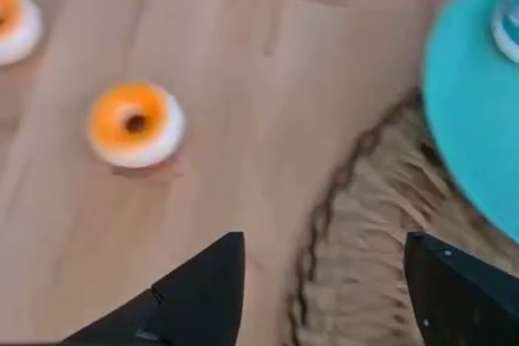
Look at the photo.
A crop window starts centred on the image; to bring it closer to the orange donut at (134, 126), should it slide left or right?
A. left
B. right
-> A
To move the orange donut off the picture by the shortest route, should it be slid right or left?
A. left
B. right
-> A
